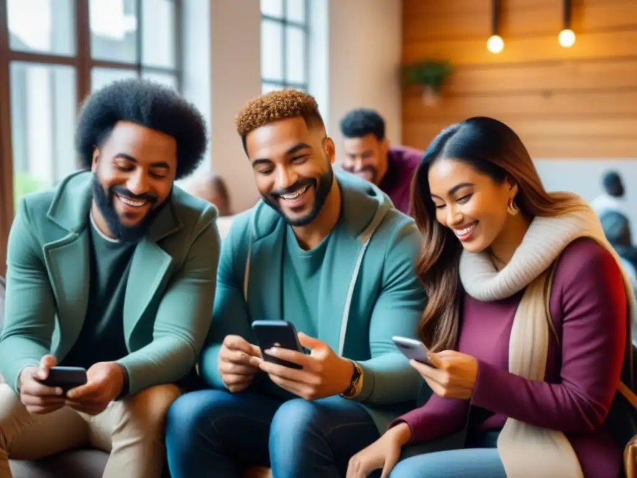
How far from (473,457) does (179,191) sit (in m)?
1.00

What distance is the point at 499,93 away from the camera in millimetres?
6824

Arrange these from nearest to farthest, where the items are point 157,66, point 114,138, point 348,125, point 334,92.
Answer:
point 114,138 < point 348,125 < point 157,66 < point 334,92

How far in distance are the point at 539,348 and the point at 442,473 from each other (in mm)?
300

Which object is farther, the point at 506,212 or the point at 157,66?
the point at 157,66

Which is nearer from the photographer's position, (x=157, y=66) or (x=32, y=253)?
(x=32, y=253)

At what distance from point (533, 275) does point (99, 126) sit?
109cm

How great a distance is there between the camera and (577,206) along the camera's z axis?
5.40 feet

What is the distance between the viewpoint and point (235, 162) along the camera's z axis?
17.1 feet

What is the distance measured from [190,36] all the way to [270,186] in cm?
338

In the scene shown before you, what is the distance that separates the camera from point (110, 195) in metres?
1.99

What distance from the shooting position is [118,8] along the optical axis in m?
4.62

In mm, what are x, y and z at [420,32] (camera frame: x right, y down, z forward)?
(881, -1780, 7168)

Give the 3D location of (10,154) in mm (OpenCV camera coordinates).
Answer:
(-1440, -394, 3891)

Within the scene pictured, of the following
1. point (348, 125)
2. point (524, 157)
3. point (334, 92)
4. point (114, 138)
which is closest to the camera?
point (524, 157)

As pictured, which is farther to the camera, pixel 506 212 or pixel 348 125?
pixel 348 125

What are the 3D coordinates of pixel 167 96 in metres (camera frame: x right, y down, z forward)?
(-0.37, -0.35, 2.03)

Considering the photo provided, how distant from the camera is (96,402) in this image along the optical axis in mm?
1752

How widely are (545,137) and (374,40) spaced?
1.59 m

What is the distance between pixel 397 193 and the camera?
12.6ft

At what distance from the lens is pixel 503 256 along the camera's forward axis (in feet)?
5.69

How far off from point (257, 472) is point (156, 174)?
737mm

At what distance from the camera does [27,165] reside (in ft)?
13.5
